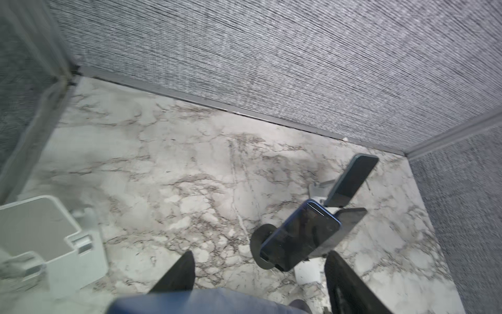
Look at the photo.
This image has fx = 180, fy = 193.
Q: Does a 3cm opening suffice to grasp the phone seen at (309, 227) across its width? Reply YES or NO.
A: NO
